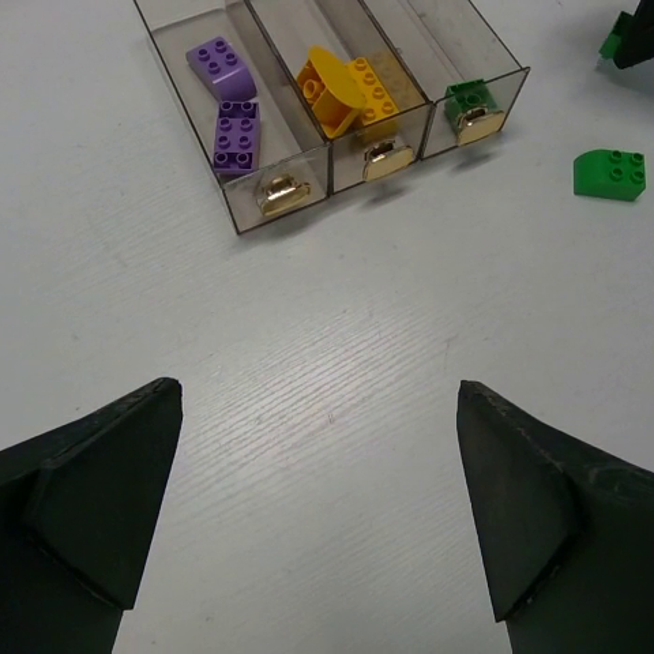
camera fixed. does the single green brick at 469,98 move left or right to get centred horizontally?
left
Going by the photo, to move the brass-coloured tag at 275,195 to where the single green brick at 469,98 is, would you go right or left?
right
